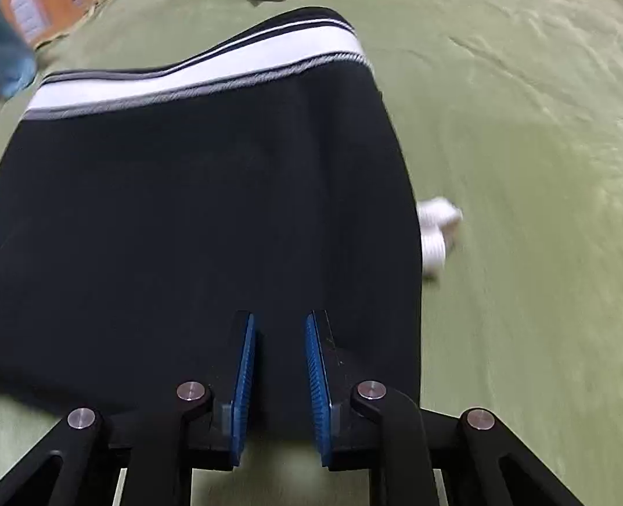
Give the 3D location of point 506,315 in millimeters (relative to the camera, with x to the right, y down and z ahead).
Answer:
(102, 33, 165)

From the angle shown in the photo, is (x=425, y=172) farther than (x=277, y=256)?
Yes

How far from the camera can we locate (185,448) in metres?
0.064

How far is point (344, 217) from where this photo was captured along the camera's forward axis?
14.7 cm

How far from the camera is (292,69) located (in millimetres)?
190

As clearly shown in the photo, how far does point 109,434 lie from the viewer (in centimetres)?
6.4

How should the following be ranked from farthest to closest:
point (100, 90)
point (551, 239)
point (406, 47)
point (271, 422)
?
point (406, 47)
point (100, 90)
point (551, 239)
point (271, 422)

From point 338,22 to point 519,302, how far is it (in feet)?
0.663

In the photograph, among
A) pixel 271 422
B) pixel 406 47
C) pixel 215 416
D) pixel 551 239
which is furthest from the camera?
pixel 406 47

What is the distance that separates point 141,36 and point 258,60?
1.541 feet

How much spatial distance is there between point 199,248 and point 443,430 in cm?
12.1

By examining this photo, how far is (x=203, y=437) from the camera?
0.224 feet

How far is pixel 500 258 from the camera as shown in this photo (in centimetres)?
18.4

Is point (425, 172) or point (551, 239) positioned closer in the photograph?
point (551, 239)

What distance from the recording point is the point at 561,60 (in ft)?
1.052

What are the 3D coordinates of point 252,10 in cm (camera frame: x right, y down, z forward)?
(-8.6, -38.3, 46.9)

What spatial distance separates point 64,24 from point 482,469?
1.214m

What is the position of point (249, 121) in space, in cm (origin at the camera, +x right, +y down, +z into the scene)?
(-3.3, -7.1, 18.2)

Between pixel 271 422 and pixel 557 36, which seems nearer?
pixel 271 422

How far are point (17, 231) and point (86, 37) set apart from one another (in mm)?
718

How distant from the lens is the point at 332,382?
0.086m

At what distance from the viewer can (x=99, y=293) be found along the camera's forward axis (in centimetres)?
14.7

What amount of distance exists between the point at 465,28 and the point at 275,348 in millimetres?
461
